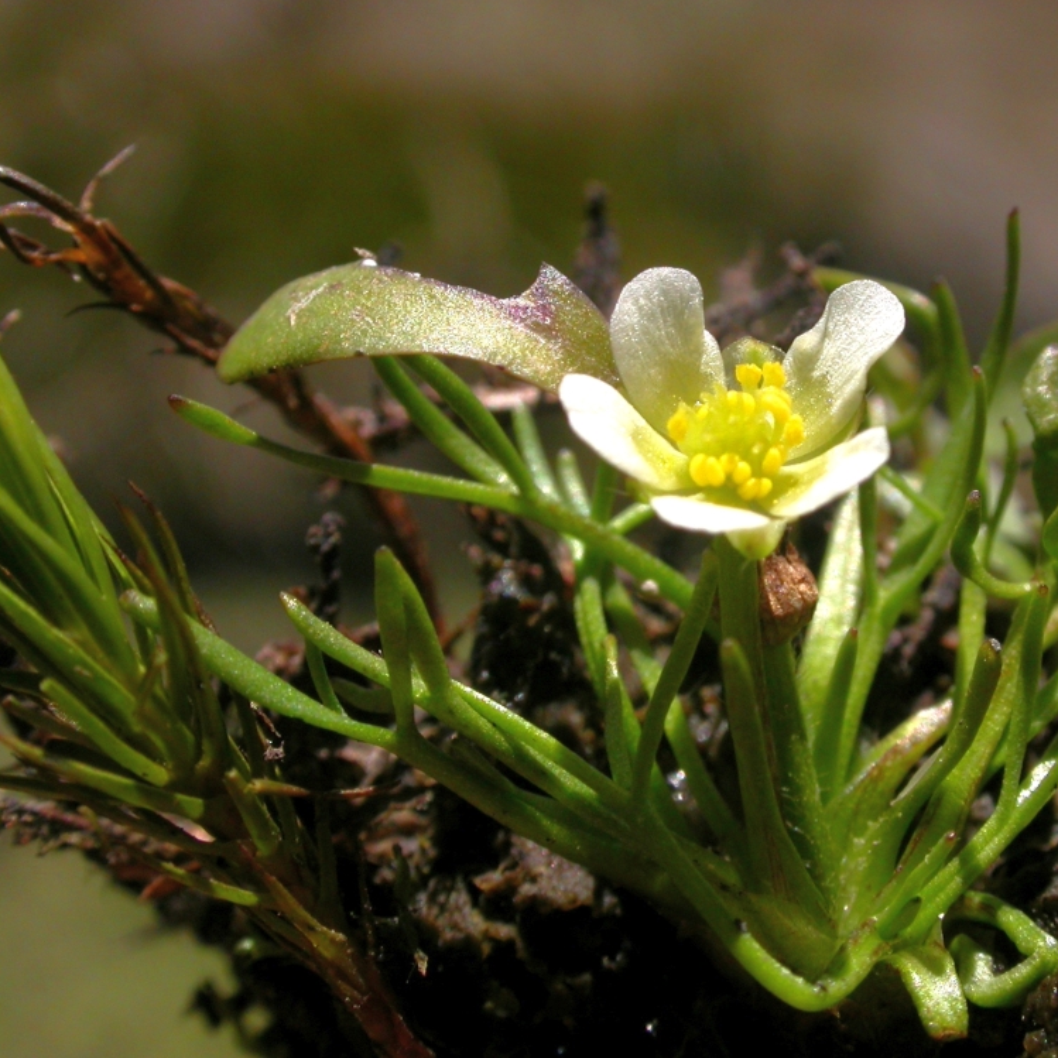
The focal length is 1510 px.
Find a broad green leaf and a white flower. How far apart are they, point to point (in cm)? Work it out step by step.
Broad green leaf: pixel (424, 324), depth ~ 4.3 cm
White flower: pixel (736, 408), depth ~ 4.4 cm
Difference across the image ~ 0.9 cm
Depth difference = 4.4 - 4.3 = 0.1 cm
Distance = sqrt(difference across the image**2 + depth difference**2) = sqrt(0.9**2 + 0.1**2) = 0.9 cm
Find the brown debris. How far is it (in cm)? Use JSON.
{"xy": [786, 595], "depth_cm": 4.5}
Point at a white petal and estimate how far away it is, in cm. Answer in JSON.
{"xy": [839, 358], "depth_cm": 4.5}
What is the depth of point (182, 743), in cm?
4.2
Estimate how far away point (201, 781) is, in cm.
4.3
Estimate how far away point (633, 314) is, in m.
0.044
